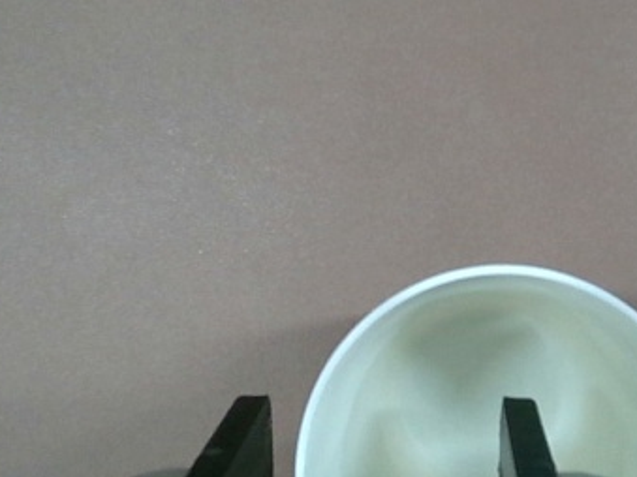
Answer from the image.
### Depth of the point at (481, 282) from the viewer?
It's 17.0 cm away.

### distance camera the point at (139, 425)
22.8 cm.

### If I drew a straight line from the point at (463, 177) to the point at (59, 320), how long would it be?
That's roughly 12.8 cm.

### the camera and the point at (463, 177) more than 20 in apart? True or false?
false

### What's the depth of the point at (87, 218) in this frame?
23.3 cm from the camera.

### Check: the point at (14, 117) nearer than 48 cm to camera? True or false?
true

